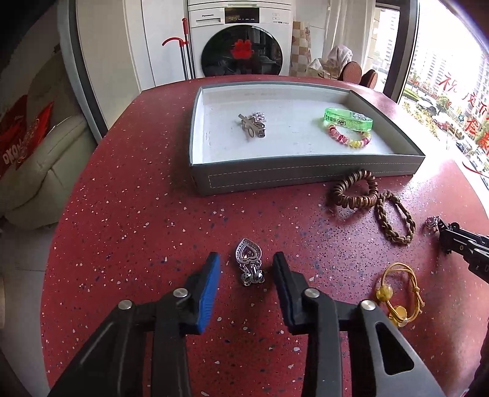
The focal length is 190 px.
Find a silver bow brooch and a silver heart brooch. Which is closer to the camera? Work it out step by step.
Silver bow brooch: at (253, 125), depth ≈ 21.3 cm
Silver heart brooch: at (249, 265), depth ≈ 12.3 cm
Depths: 12.3 < 21.3
Closer to the camera: silver heart brooch
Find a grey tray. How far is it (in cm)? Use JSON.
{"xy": [275, 177], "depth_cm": 15.7}
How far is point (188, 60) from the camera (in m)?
0.685
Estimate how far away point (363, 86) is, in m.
0.422
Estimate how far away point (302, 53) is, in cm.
90.6
